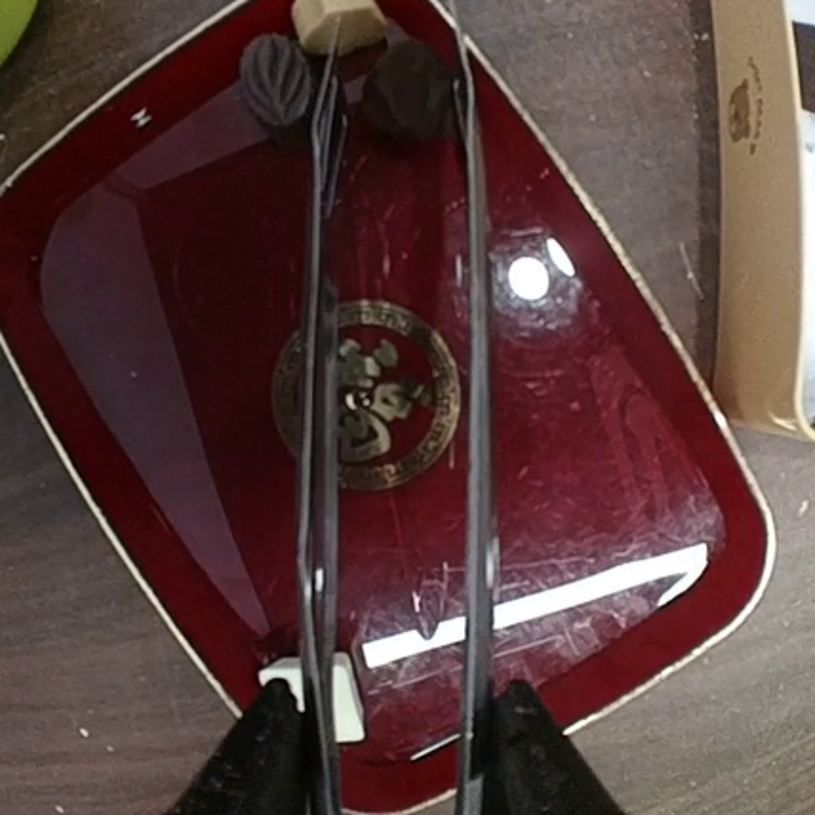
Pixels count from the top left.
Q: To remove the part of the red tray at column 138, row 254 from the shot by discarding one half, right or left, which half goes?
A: left
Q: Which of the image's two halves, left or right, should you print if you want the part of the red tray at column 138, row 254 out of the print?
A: right
